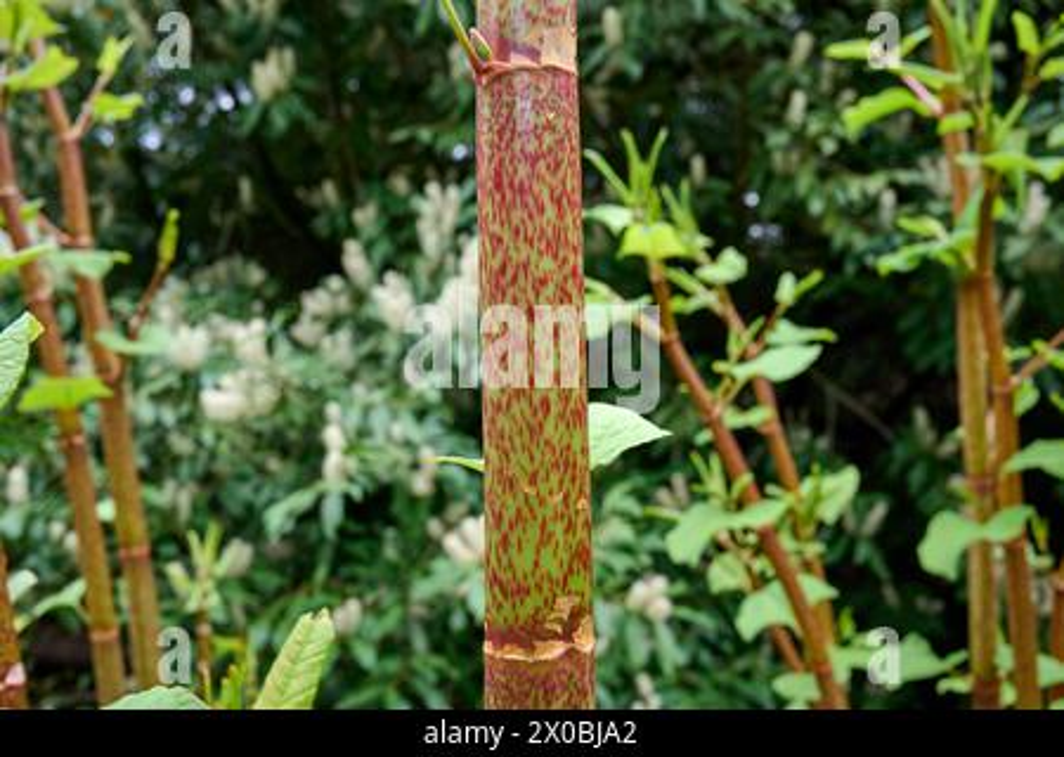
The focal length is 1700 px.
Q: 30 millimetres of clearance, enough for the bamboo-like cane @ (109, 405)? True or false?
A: True
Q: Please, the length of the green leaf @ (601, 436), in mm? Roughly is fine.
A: 80 millimetres
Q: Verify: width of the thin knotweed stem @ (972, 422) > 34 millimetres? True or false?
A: False
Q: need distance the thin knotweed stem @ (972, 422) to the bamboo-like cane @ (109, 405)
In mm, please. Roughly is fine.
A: 461 millimetres
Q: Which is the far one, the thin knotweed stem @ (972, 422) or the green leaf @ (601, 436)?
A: The thin knotweed stem
